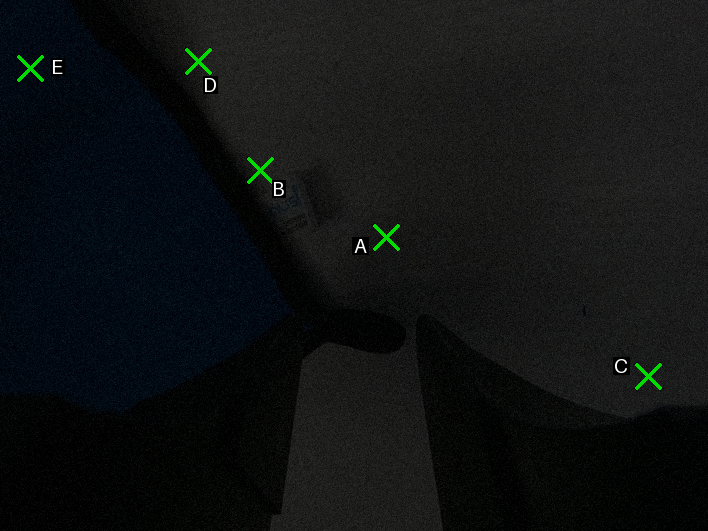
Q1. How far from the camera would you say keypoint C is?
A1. 14.7 cm

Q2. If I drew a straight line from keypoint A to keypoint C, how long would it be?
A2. 10.2 cm

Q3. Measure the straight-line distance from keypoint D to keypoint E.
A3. 5.9 cm

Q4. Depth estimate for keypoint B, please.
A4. 15.6 cm

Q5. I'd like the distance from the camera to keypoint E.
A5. 14.9 cm

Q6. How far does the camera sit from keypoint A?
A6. 15.3 cm

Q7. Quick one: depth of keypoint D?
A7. 14.5 cm

